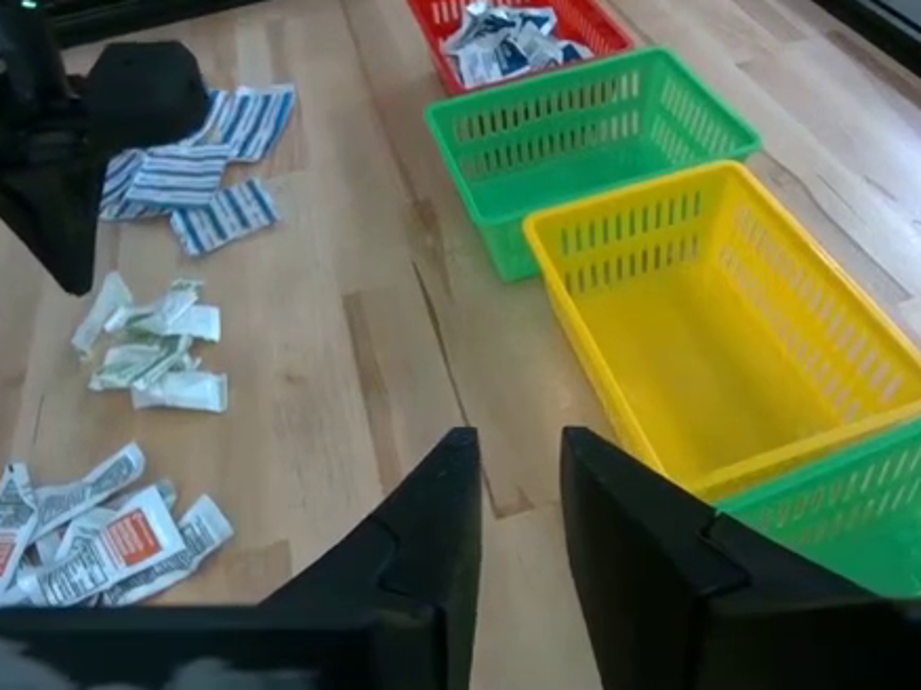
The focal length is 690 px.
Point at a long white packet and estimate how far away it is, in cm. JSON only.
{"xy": [68, 499], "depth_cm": 31.0}
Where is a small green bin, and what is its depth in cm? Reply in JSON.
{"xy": [606, 123], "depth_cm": 42.4}
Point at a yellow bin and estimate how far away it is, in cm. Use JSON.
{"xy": [751, 362], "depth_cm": 32.2}
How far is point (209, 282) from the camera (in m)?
0.402
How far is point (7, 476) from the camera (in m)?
0.323
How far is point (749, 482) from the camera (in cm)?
23.1
